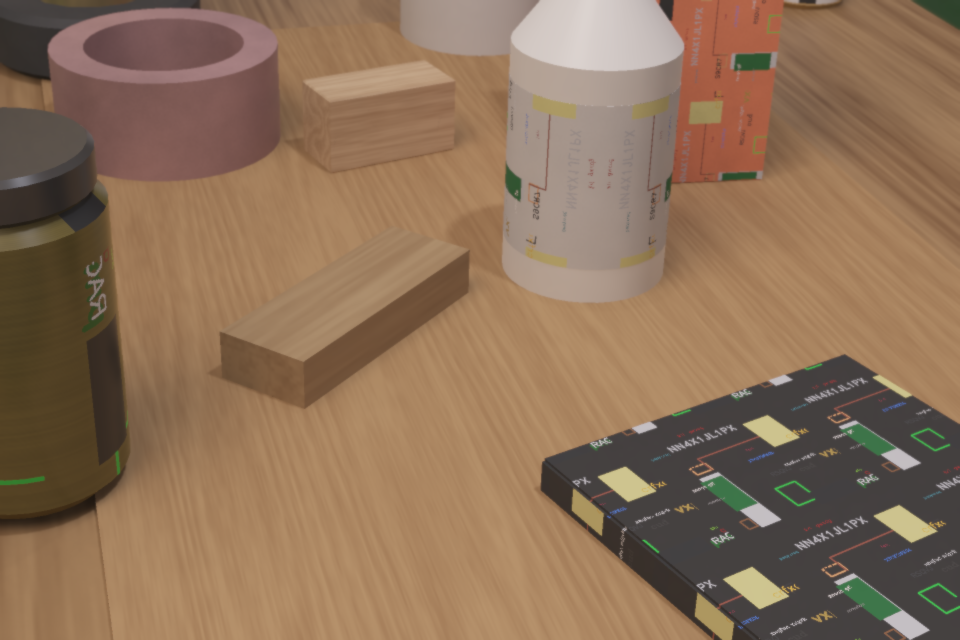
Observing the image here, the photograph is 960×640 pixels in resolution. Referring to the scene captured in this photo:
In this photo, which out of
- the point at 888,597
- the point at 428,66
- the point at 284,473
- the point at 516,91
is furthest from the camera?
the point at 428,66

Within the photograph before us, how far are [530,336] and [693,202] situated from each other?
0.152m

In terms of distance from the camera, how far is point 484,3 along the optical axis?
89.6cm

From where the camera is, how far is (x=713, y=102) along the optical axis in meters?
0.744

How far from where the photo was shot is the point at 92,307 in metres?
0.492

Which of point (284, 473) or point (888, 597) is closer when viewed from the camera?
point (888, 597)

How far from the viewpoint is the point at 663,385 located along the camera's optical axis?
1.965 feet

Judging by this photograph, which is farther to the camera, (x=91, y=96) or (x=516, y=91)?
(x=91, y=96)

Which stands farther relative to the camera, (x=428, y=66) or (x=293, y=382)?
(x=428, y=66)

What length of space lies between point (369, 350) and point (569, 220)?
0.098 metres

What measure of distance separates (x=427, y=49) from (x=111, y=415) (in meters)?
0.451

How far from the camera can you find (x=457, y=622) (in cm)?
47.6

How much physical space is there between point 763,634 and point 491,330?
0.209m

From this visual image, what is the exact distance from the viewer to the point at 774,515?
50.7 centimetres

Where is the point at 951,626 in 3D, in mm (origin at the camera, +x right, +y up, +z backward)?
(135, -88, -462)

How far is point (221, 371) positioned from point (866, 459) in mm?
235

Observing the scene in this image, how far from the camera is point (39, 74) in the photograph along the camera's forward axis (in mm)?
852

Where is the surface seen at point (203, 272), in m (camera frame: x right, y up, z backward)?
(-0.115, 0.020, -0.668)

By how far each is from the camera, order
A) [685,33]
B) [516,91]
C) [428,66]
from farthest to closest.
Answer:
1. [428,66]
2. [685,33]
3. [516,91]

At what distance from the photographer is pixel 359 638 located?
46.8cm

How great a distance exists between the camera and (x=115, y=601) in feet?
1.575

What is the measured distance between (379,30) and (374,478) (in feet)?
1.515

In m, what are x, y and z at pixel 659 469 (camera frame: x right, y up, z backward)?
(0.059, -0.049, -0.528)
